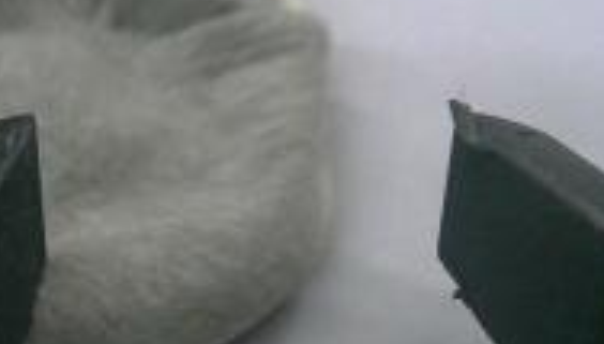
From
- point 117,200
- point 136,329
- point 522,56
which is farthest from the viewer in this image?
point 522,56

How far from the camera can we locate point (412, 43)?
16.4 cm

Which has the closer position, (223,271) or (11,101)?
(223,271)

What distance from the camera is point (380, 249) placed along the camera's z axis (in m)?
0.133

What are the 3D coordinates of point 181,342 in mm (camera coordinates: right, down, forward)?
(-19, 26, 106)

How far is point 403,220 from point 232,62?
0.048 metres

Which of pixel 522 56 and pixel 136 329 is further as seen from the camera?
pixel 522 56

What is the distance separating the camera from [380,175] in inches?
5.64

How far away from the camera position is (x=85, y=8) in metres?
0.164

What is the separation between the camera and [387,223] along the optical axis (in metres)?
0.136

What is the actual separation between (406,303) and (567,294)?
0.052m

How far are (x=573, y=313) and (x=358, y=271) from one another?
5.7 cm

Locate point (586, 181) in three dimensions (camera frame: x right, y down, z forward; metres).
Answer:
(0.031, 0.001, 0.083)

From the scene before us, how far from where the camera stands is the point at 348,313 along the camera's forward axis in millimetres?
129

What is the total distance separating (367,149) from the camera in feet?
0.488

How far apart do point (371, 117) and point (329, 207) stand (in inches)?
1.12

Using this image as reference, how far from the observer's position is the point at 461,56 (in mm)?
159

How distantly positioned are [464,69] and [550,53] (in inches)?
0.69

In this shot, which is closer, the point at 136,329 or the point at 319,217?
the point at 136,329

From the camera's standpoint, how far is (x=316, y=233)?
4.88 inches

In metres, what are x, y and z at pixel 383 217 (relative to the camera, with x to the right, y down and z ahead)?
(0.015, 0.009, 0.137)

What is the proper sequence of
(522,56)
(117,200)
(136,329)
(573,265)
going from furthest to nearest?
1. (522,56)
2. (117,200)
3. (136,329)
4. (573,265)

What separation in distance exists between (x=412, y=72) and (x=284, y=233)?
0.061 metres
